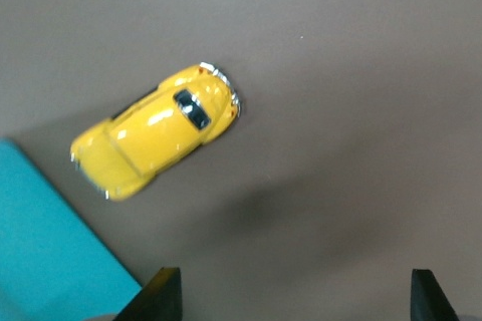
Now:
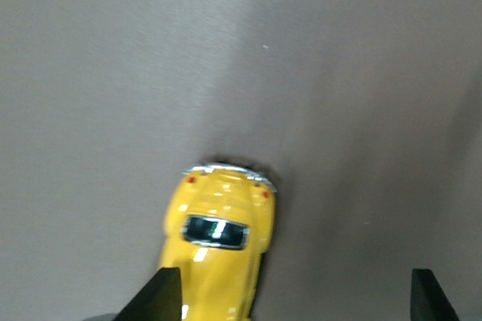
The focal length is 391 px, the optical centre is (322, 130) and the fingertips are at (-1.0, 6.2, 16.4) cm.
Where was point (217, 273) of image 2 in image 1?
[171, 131]
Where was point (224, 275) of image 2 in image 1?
[174, 136]
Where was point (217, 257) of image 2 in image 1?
[179, 122]
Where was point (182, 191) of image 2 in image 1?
[190, 71]
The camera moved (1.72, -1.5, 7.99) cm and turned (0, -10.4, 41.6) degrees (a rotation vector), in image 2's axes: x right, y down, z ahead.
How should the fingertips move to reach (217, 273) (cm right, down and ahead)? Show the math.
Same point in image 1: (171, 131)
Lens distortion: small
With the camera's turn undone = (171, 131) rotated by (0, 10.4, -41.6) degrees = (279, 202)
Shift in y = 202 - 273 = -71 px
Pixels from centre = 202 - 130 = 72 px
Depth = (focal length · move down - pixels from centre · move ahead) / shift = (391 · (-1.5) - 72 · 7.99) / (-71) = (-586.5 - 575.28) / (-71) = -1161.78 / (-71) = 16.4 cm
Right of the camera = (x - centre x) · depth / focal length = (217 - 322) · 16.4 / 391 = -4.4 cm
Down from the camera = (y - centre y) · depth / focal length = (273 - 130) · 16.4 / 391 = 6.0 cm
From the fingertips = (right, down, depth) - fingertips = (-4.4, 6.0, 16.4) - (-1.0, 6.2, 16.4) = (-3.4, -0.2, 0.0) cm
Between the fingers? maybe
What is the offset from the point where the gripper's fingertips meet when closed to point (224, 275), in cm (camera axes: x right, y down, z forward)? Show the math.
Same point in image 1: (174, 136)
Lens distortion: small
With the camera's turn undone = (174, 136) rotated by (0, 10.4, -41.6) degrees = (284, 204)
Shift in y = 204 - 275 = -71 px
Pixels from centre = 204 - 130 = 74 px
Depth = (focal length · move down - pixels from centre · move ahead) / shift = (391 · (-1.5) - 74 · 7.99) / (-71) = (-586.5 - 591.26) / (-71) = -1177.76 / (-71) = 16.6 cm
Right of the camera = (x - centre x) · depth / focal length = (224 - 322) · 16.6 / 391 = -4.2 cm
Down from the camera = (y - centre y) · depth / focal length = (275 - 130) · 16.6 / 391 = 6.2 cm
From the fingertips = (right, down, depth) - fingertips = (-4.2, 6.2, 16.6) - (-1.0, 6.2, 16.4) = (-3.2, 0.0, 0.2) cm
Between the fingers? maybe
